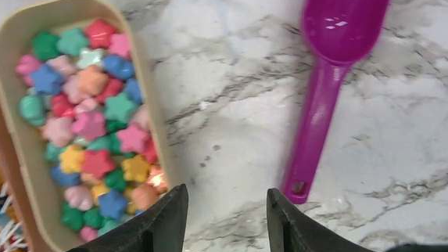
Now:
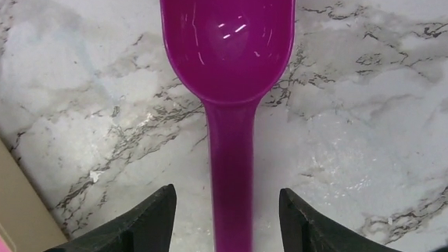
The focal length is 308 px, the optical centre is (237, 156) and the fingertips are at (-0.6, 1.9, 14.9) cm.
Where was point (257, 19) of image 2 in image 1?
[356, 18]
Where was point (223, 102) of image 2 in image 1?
[329, 59]
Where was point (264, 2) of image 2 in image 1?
[363, 8]
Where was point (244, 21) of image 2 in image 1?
[345, 19]
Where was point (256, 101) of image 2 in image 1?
[350, 65]
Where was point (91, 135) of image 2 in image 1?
[210, 74]
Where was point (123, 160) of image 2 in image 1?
[228, 97]
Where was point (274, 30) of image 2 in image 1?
[366, 27]
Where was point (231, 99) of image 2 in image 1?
[335, 59]
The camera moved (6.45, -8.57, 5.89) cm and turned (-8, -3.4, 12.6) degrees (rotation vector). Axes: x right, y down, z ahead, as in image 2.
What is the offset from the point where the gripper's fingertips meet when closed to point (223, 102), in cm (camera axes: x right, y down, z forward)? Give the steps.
Match in image 1: (329, 59)
Lens distortion: small
Corrected for the turn = (329, 59) rotated by (8, 3.4, -12.6) degrees = (325, -15)
Shift in y = -15 - 102 = -117 px
Pixels from centre = -15 - 156 = -171 px
Depth = (focal length * move down - pixels from centre * move ahead) / shift = (308 * (-8.57) - (-171) * 5.89) / (-117) = (-2639.56 - (-1007.19)) / (-117) = -1632.37 / (-117) = 14.0 cm
Right of the camera = (x - centre x) * depth / focal length = (223 - 237) * 14.0 / 308 = -0.6 cm
Down from the camera = (y - centre y) * depth / focal length = (102 - 156) * 14.0 / 308 = -2.5 cm
Offset = (right, down, depth) - fingertips = (-0.6, -2.5, 14.0) - (-0.6, 1.9, 14.9) = (0.0, -4.4, -0.9) cm
Is that point where the fingertips would close? no
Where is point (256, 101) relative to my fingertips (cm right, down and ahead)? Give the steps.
Match in image 1: (350, 65)
Lens distortion: small
Corrected for the turn = (350, 65) rotated by (8, 3.4, -12.6) degrees = (349, -14)
Shift in y = -14 - 101 = -115 px
Pixels from centre = -14 - 156 = -170 px
Depth = (focal length * move down - pixels from centre * move ahead) / shift = (308 * (-8.57) - (-170) * 5.89) / (-115) = (-2639.56 - (-1001.3)) / (-115) = -1638.26 / (-115) = 14.2 cm
Right of the camera = (x - centre x) * depth / focal length = (256 - 237) * 14.2 / 308 = 0.9 cm
Down from the camera = (y - centre y) * depth / focal length = (101 - 156) * 14.2 / 308 = -2.5 cm
Offset = (right, down, depth) - fingertips = (0.9, -2.5, 14.2) - (-0.6, 1.9, 14.9) = (1.5, -4.4, -0.7) cm
Is that point where the fingertips would close? no
